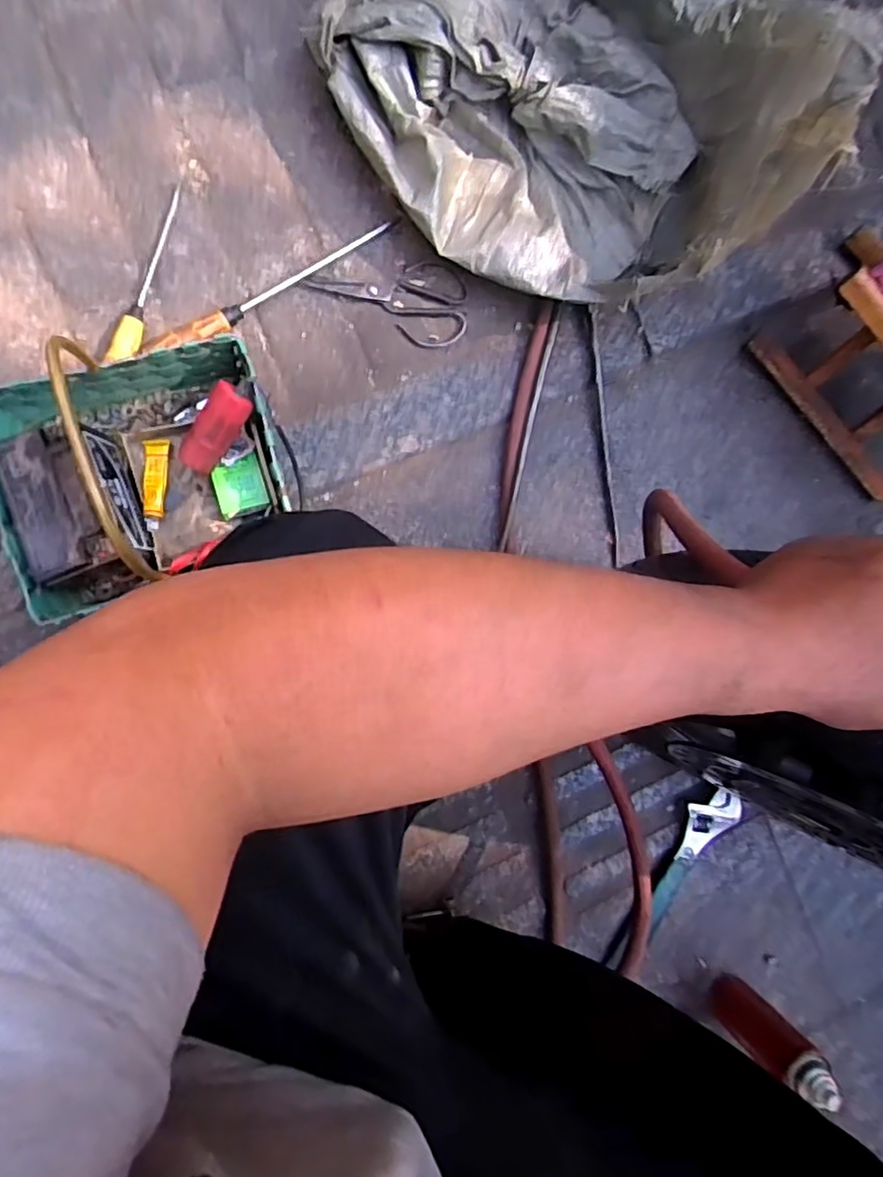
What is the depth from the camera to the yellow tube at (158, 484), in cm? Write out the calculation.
Opposite edges: (156, 439), (154, 528)
Real size parallel to the image plane ≈ 9.9 cm
Size in pixels = √((156 - 154)² + (528 - 439)²) = 89 px
Focal length ≈ 630 px
Distance = focal length · real size / size in pixels = 630 · 9.9 / 89 = 70.1 cm
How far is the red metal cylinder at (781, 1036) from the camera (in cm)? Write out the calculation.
Opposite edges: (711, 984), (841, 1106)
Real size parallel to the image plane ≈ 22.0 cm
Size in pixels = √((841 - 711)² + (1106 - 984)²) = 178 px
Distance = focal length · real size / size in pixels = 630 · 22.0 / 178 = 77.9 cm
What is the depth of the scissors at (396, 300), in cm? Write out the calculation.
Opposite edges: (319, 275), (451, 345)
Real size parallel to the image plane ≈ 18.7 cm
Size in pixels = √((451 - 319)² + (345 - 275)²) = 149 px
Distance = focal length · real size / size in pixels = 630 · 18.7 / 149 = 79.1 cm
